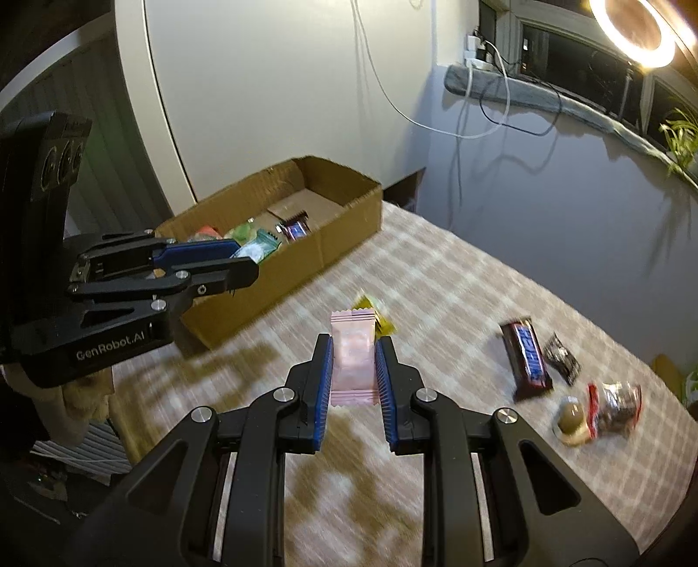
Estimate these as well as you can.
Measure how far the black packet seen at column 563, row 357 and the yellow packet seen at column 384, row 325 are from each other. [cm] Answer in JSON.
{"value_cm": 18.1}
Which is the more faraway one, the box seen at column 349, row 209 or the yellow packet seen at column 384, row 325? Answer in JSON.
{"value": "box"}
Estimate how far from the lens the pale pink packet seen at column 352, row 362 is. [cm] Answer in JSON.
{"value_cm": 12.4}
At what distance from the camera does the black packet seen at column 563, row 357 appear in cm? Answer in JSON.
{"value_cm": 18.7}
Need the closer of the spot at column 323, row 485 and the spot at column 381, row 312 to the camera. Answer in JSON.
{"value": "spot at column 323, row 485"}
